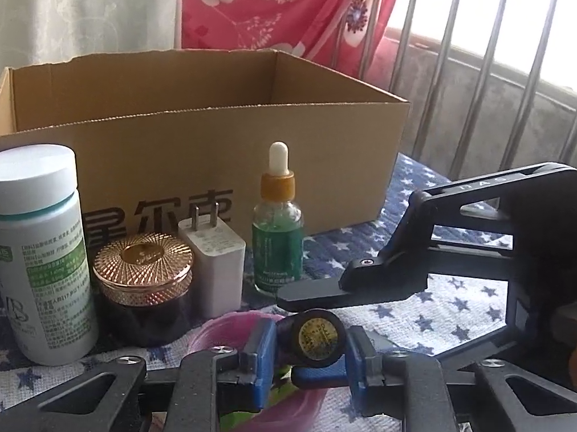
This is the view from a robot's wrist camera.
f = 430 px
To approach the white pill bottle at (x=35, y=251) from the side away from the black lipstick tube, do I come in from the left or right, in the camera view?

left

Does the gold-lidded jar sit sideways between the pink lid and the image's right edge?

no

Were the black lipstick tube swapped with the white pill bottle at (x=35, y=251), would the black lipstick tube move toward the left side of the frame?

yes

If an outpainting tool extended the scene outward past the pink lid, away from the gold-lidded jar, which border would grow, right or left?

right

